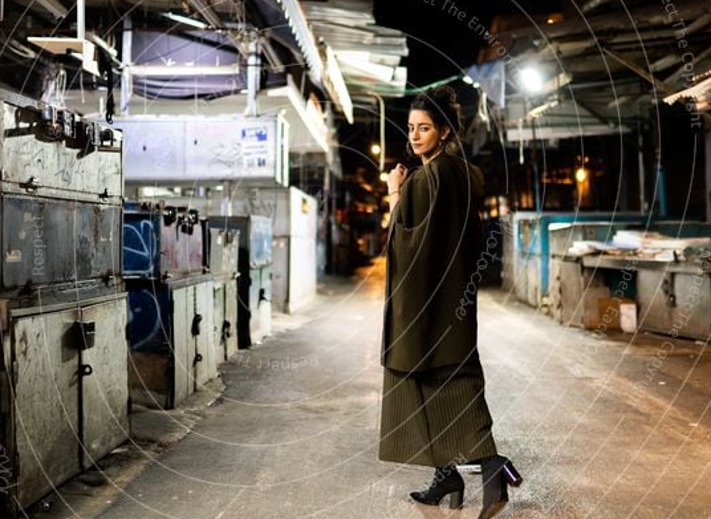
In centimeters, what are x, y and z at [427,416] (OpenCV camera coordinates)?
(36, 79, 341)

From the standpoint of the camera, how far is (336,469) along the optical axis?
4.28 m

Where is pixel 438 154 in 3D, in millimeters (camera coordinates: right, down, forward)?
(426, -545, 3518)

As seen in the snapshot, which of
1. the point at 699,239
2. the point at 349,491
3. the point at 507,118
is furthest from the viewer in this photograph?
the point at 507,118

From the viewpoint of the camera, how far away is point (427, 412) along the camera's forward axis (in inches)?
134

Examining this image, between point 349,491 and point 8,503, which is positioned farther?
point 349,491

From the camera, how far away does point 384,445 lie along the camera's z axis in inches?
136

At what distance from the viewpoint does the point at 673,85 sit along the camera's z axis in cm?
1247

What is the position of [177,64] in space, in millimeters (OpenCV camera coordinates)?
(-3104, -3383, 11414)

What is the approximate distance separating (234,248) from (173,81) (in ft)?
16.0

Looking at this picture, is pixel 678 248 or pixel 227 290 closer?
pixel 227 290

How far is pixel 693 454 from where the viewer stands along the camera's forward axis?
4637mm

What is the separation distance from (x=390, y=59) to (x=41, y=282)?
9.67 m

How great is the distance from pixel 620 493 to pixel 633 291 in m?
7.40

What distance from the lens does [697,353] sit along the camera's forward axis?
8592 mm

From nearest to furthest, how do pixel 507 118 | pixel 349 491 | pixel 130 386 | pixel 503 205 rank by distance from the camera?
pixel 349 491, pixel 130 386, pixel 507 118, pixel 503 205

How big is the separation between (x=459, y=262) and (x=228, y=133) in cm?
839

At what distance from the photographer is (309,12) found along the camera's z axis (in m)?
9.58

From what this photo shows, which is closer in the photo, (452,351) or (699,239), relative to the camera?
(452,351)

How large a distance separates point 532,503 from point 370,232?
160 feet

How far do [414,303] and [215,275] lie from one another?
4.52 m

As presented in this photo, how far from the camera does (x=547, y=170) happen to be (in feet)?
72.9

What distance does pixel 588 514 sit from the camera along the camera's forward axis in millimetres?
3552
